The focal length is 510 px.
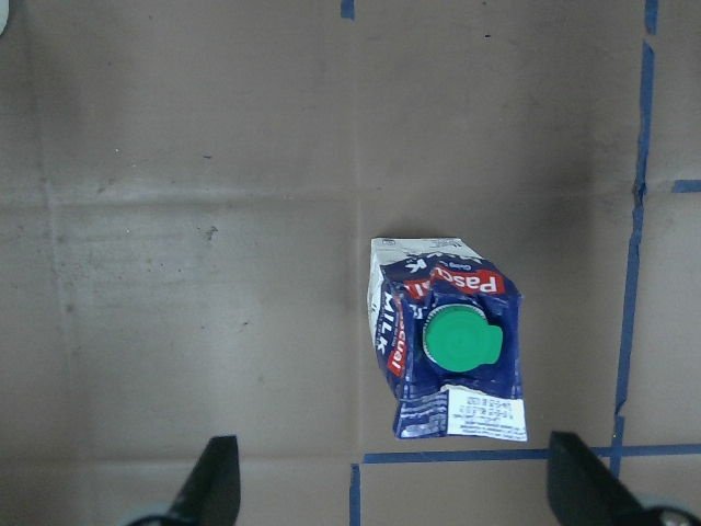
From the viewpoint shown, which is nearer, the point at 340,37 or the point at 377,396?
the point at 340,37

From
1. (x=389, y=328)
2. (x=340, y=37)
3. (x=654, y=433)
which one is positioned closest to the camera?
(x=389, y=328)

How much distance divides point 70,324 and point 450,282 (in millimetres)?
345

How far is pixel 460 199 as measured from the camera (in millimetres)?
422

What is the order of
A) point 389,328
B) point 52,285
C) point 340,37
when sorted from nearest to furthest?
point 389,328 → point 340,37 → point 52,285

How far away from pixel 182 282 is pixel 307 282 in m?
0.106

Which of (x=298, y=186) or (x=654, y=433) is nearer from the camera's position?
(x=298, y=186)

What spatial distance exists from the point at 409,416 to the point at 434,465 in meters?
0.249

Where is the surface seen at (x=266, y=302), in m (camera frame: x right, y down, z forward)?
(-0.078, 0.037, 0.435)

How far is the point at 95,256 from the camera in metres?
0.426

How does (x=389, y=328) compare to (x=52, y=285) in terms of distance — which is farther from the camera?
(x=52, y=285)

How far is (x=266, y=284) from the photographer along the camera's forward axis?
1.419 feet

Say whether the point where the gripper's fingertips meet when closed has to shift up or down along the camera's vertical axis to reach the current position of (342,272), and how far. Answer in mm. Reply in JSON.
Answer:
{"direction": "up", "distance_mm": 49}

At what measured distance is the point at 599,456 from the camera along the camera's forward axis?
1.530 ft

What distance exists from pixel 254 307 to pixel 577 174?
0.294 metres

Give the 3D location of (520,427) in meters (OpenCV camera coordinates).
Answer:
(0.079, 0.081, 0.244)

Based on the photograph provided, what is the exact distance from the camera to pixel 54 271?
0.428 metres

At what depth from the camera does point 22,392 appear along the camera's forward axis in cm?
44.7

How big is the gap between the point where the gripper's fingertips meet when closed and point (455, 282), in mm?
124

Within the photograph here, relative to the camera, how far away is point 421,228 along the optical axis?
1.393 ft

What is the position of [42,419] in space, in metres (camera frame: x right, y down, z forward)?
(-0.282, 0.143, 0.452)

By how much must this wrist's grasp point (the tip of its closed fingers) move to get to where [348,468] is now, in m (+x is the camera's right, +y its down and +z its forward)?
(-0.018, 0.132, 0.304)

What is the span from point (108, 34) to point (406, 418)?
0.365 m

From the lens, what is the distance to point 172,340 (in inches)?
17.32

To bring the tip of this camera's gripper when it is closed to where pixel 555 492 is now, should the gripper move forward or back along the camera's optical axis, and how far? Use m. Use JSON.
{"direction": "back", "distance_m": 0.019}

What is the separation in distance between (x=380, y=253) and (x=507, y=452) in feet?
0.788

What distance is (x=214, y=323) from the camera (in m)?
0.438
